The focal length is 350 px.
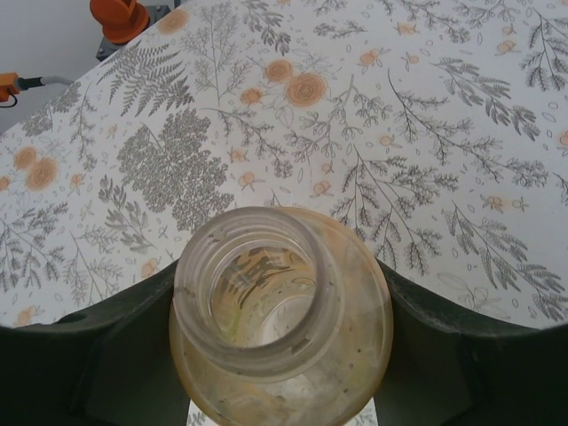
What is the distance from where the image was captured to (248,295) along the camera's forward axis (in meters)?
0.11

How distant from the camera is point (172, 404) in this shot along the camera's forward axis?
10.3cm

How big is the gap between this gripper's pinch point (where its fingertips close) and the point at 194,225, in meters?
0.18

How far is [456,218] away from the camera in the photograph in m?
0.26

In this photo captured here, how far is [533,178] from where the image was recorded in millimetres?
255

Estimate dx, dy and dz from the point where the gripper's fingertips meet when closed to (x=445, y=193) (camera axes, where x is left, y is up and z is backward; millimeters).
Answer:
(-125, 33, -119)

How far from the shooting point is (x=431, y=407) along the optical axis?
74mm

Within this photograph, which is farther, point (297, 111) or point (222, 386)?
point (297, 111)

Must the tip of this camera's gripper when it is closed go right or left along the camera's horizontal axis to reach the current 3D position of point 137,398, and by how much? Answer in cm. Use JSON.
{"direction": "left", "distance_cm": 3.2}

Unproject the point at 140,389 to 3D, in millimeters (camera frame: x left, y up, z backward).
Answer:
(34, -41, -80)

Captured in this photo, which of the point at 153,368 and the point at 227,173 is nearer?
the point at 153,368

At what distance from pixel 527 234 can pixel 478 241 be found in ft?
0.11

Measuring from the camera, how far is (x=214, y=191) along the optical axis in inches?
12.65

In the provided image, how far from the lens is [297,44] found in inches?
14.30

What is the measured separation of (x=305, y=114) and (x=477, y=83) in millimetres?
149

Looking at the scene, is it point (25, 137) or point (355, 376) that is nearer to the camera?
point (355, 376)

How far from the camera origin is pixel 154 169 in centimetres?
34.9

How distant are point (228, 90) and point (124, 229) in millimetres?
174

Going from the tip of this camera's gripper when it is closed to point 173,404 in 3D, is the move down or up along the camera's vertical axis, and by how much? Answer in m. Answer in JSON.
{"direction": "down", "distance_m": 0.039}

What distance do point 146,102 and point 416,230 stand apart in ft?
1.03

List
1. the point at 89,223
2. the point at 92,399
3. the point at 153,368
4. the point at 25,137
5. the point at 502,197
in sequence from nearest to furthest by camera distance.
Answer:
the point at 92,399
the point at 153,368
the point at 502,197
the point at 89,223
the point at 25,137

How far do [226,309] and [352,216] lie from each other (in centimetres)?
19.2

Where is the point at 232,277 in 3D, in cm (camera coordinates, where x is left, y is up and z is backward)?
(1.6, -2.0, -10.4)

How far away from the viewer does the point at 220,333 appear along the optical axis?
88mm

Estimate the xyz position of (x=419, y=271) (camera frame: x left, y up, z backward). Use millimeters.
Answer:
(-97, -43, -252)

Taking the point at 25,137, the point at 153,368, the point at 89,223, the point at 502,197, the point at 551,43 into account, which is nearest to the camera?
the point at 153,368

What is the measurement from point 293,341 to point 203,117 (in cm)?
31.6
